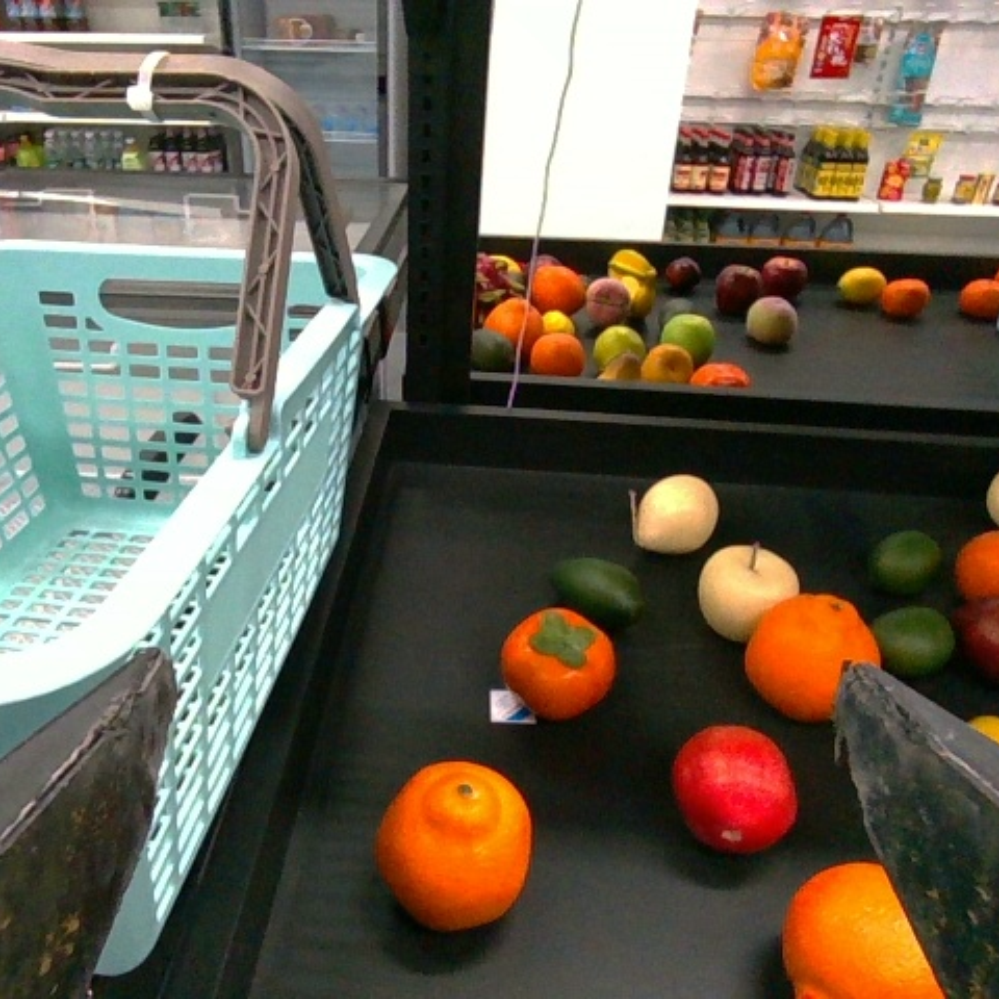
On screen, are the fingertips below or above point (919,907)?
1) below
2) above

2)

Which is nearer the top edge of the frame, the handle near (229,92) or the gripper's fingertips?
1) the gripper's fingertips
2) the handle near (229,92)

2)

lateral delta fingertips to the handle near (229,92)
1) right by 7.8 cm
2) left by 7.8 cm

2)

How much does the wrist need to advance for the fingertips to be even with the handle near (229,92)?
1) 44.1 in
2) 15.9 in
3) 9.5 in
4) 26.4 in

3)

